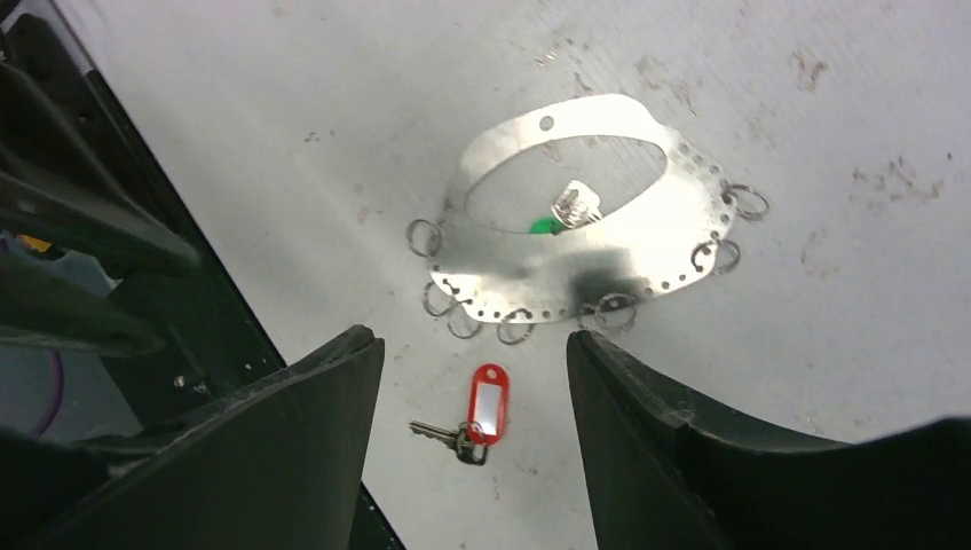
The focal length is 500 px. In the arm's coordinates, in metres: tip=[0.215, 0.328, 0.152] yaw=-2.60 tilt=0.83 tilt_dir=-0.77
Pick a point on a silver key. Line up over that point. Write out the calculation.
Silver key: pixel (576, 205)
Where the gripper would land: (542, 287)
Error right in the image ≈ 0.019 m
Error up in the image ≈ 0.047 m
Image right, in the arm's axes = (cos(yaw), sin(yaw)) = (cos(-2.60), sin(-2.60)) = (-0.857, -0.516)
Image up, in the arm's axes = (-sin(yaw), cos(yaw)) = (0.516, -0.857)
Move = error right × image right + error up × image up = 0.019 × (-0.857, -0.516) + 0.047 × (0.516, -0.857) = (0.008, -0.050) m
New position = tip + move = (0.215, 0.328) + (0.008, -0.050) = (0.223, 0.278) m
Distance to move = √(0.008² + (-0.050)²) = 0.051 m
Lined up to begin with (within 0.02 m)? 0.051 ≥ 0.02, so no
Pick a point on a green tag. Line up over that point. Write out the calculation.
Green tag: pixel (536, 225)
Where the gripper would land: (542, 287)
Error right in the image ≈ -0.004 m
Error up in the image ≈ 0.036 m
Image right, in the arm's axes = (cos(yaw), sin(yaw)) = (cos(-2.60), sin(-2.60)) = (-0.857, -0.516)
Image up, in the arm's axes = (-sin(yaw), cos(yaw)) = (0.516, -0.857)
Move = error right × image right + error up × image up = -0.004 × (-0.857, -0.516) + 0.036 × (0.516, -0.857) = (0.022, -0.029) m
New position = tip + move = (0.215, 0.328) + (0.022, -0.029) = (0.237, 0.299) m
Distance to move = √(0.022² + (-0.029)²) = 0.036 m
Lined up to begin with (within 0.02 m)? 0.036 ≥ 0.02, so no
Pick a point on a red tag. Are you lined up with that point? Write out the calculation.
Red tag: pixel (488, 403)
Where the gripper would land: (542, 287)
Error right in the image ≈ -0.031 m
Error up in the image ≈ -0.071 m
Image right, in the arm's axes = (cos(yaw), sin(yaw)) = (cos(-2.60), sin(-2.60)) = (-0.857, -0.516)
Image up, in the arm's axes = (-sin(yaw), cos(yaw)) = (0.516, -0.857)
Move = error right × image right + error up × image up = -0.031 × (-0.857, -0.516) + (-0.071) × (0.516, -0.857) = (-0.010, 0.077) m
New position = tip + move = (0.215, 0.328) + (-0.010, 0.077) = (0.205, 0.405) m
Distance to move = √((-0.010)² + 0.077²) = 0.078 m
Lined up (within 0.02 m)? 0.078 ≥ 0.02, so no
